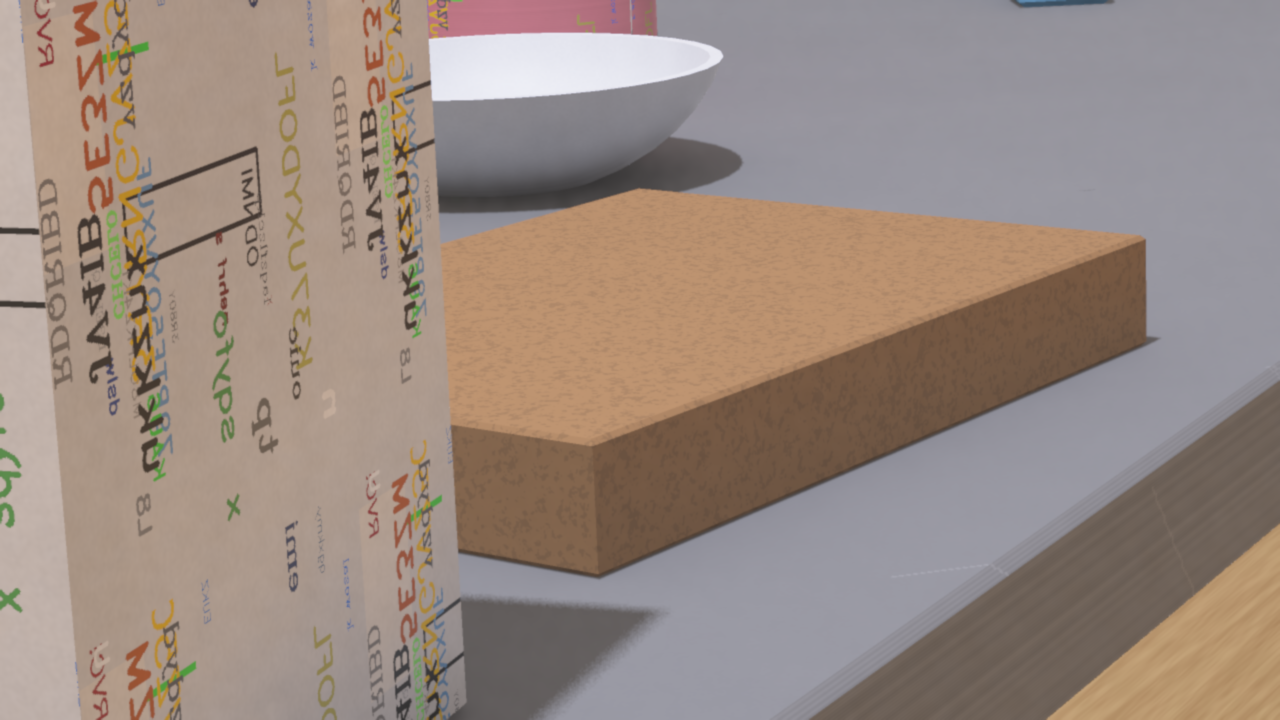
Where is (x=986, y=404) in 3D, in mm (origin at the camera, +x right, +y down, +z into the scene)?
(58, 7, 544)

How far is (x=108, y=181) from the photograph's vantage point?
0.319 metres

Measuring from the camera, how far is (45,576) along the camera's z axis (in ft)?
1.037

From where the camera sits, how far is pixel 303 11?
0.359 meters

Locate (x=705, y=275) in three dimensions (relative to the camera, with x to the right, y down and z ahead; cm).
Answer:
(1.1, -1.5, 56.4)

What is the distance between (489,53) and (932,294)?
30.7 centimetres

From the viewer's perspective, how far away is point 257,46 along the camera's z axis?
13.72 inches

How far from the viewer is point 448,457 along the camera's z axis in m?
0.402

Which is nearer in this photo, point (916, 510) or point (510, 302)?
point (916, 510)

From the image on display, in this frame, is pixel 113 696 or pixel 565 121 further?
pixel 565 121

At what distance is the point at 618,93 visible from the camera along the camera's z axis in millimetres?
735

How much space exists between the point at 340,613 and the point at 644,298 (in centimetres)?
18.2

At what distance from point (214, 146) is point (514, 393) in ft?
0.495

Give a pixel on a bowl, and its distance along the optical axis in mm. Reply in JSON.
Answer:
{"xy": [558, 123], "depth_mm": 733}

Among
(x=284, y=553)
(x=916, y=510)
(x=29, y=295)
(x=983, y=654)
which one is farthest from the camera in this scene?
(x=916, y=510)

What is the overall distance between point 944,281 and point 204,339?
0.233 metres

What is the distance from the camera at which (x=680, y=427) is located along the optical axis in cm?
47.4

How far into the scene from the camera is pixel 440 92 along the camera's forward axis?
82.2cm
